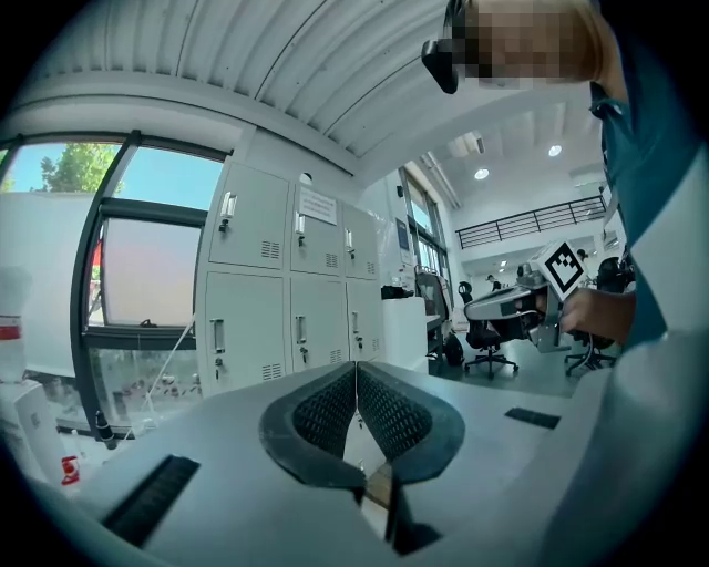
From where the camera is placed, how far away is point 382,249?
1229 millimetres

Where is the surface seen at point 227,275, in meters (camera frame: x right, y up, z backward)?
(-0.425, 0.021, -0.485)

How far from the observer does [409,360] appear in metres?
1.08

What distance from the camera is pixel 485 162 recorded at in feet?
11.79

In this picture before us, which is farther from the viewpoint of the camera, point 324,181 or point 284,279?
point 324,181

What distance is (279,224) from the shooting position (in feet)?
2.12

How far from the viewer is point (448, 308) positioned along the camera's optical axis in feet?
7.63

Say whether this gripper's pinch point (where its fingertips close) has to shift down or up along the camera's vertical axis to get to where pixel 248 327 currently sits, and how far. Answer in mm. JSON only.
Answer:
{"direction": "down", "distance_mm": 105}

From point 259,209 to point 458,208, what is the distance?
683.2 cm

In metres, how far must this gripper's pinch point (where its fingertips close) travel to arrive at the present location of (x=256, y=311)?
0.56

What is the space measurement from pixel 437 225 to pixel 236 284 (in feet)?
18.89

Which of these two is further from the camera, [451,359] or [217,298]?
[451,359]

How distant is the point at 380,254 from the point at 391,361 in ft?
2.43

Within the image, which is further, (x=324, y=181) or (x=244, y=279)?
(x=324, y=181)

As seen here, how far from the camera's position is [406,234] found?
251.1 cm

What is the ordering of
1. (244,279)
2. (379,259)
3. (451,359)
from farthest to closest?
1. (451,359)
2. (379,259)
3. (244,279)

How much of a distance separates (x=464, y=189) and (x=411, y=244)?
4629 mm

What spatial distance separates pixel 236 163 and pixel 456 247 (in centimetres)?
632.2

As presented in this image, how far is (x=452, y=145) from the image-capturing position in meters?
3.37

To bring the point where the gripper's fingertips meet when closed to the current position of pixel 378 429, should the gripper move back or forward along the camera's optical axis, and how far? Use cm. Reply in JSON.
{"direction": "back", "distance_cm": 3.1}

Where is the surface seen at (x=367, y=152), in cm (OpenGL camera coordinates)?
(15.6, 153.7, -170.1)

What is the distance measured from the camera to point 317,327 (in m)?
0.70

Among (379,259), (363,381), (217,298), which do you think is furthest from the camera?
(379,259)

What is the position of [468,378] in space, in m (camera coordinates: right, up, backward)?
(1.358, -1.159, -1.609)

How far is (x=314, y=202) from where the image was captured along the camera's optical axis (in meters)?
0.78

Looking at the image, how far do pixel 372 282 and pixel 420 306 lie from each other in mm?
550

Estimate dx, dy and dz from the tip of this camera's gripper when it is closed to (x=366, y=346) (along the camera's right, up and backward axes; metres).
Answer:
(0.058, -0.304, -0.774)
